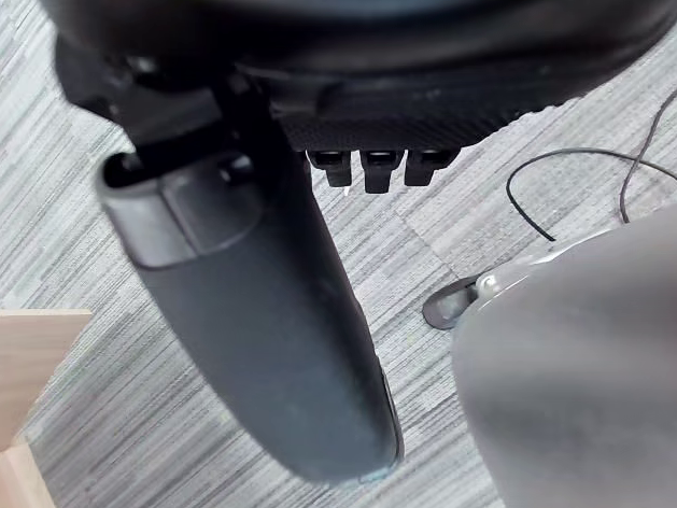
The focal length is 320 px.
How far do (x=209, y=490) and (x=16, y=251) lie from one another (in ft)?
2.702

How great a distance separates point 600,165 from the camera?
520mm

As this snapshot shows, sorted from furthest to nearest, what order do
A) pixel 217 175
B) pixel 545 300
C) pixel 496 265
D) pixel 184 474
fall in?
pixel 184 474, pixel 496 265, pixel 545 300, pixel 217 175

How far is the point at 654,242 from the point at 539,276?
0.131ft

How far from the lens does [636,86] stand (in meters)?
0.515

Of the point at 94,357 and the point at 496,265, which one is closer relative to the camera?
the point at 496,265

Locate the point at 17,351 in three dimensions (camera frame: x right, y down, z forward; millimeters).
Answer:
(-609, 185, 614)

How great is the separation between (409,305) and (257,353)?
1.800ft

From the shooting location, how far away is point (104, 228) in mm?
803

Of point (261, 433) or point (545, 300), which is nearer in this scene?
point (261, 433)

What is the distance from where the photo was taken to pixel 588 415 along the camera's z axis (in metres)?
0.120

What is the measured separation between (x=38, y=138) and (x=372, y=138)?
4.151 ft

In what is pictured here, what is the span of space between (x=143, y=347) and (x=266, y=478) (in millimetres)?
384

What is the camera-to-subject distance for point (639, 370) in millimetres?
120

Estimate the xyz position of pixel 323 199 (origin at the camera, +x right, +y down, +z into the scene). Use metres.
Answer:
(-0.030, -0.109, 0.652)

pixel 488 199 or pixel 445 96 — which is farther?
pixel 488 199

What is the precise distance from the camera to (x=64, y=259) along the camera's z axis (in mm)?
829

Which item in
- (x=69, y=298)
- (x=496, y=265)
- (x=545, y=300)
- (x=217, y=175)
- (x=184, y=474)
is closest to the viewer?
(x=217, y=175)

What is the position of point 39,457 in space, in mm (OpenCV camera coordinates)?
(-731, 499, 777)

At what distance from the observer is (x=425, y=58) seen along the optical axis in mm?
43

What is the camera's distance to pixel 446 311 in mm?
551

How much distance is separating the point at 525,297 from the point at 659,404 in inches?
2.20

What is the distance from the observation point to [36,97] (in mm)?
969
